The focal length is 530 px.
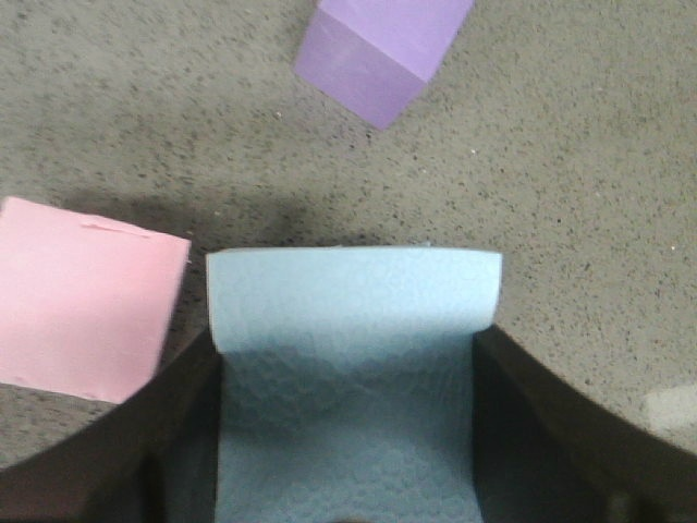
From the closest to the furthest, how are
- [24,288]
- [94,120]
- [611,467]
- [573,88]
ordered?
[611,467] → [24,288] → [94,120] → [573,88]

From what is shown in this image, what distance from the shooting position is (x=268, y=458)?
10.4cm

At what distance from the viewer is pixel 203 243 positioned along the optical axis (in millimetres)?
255

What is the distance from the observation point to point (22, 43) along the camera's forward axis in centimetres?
24.8

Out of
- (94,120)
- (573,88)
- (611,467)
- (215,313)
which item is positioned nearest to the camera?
(611,467)

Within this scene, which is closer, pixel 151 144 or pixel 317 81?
pixel 151 144

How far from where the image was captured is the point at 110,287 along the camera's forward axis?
18.4 centimetres

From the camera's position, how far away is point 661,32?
0.38 meters

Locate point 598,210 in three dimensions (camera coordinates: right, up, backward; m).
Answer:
(0.152, 0.016, -0.329)

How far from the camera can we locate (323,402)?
0.344 ft

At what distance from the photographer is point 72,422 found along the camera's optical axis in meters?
0.23

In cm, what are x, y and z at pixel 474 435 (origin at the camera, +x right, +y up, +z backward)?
(2.5, -4.0, -10.8)

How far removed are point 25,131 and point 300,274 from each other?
20.2 centimetres

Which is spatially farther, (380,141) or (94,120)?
(380,141)

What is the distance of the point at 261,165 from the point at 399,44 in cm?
8.9

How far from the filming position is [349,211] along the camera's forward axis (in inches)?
11.02

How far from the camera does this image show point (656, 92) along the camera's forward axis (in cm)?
36.2

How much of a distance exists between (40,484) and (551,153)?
31.8 cm

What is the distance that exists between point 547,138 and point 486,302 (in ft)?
0.82

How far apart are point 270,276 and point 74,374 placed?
113 mm

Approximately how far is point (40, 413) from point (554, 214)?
0.28 meters

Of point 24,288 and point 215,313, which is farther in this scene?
point 24,288

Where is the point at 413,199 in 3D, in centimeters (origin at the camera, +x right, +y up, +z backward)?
(3.5, 2.0, -29.3)
